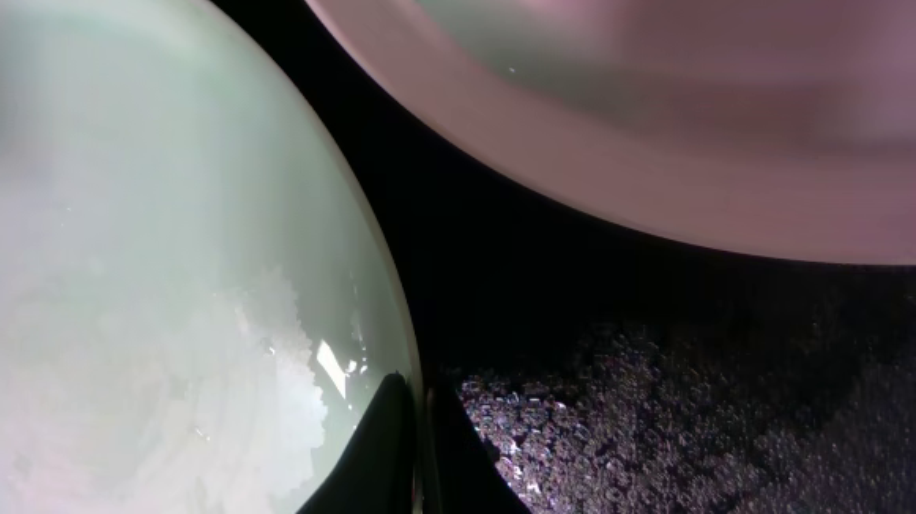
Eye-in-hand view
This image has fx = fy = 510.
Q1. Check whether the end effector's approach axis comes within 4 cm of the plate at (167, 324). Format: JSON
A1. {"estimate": false}

